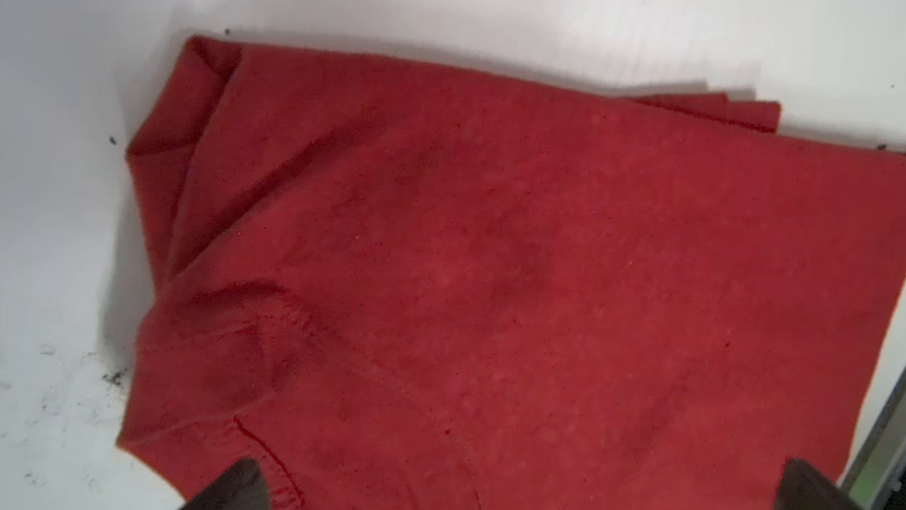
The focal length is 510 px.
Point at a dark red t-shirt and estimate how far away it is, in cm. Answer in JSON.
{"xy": [521, 312], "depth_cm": 15.2}
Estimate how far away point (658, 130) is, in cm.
14.4
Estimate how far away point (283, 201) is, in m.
0.127
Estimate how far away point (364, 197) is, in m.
0.133
